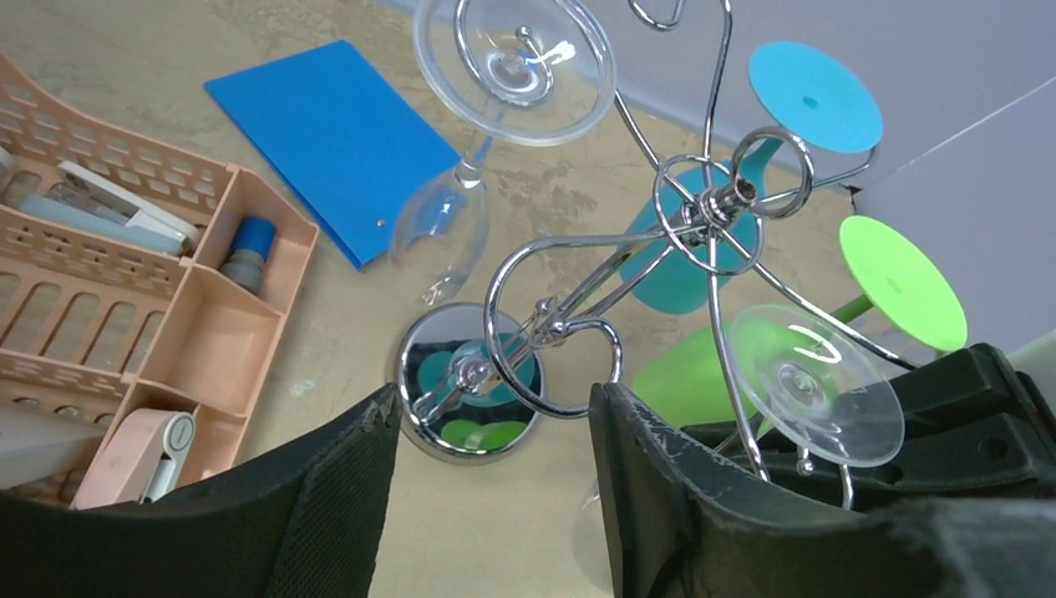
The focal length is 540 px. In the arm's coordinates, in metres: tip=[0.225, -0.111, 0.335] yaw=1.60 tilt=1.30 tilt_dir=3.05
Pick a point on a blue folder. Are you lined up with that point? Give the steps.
Blue folder: pixel (354, 150)
Going straight down, the gripper lands at: (350, 499)
Gap right in the image: about -0.046 m
Gap up in the image: about 0.318 m
Image right, in the arm's axes = (cos(yaw), sin(yaw)) = (cos(1.60), sin(1.60)) = (-0.029, 1.000)
Image up, in the arm's axes = (-sin(yaw), cos(yaw)) = (-1.000, -0.029)
Move = gap right * image right + gap up * image up = -0.046 * (-0.029, 1.000) + 0.318 * (-1.000, -0.029) = (-0.317, -0.055) m
New position = tip + move = (0.225, -0.111) + (-0.317, -0.055) = (-0.092, -0.166) m
Distance to move = sqrt((-0.317)^2 + (-0.055)^2) = 0.322 m
Lined up (within 0.02 m)? 0.322 >= 0.02, so no
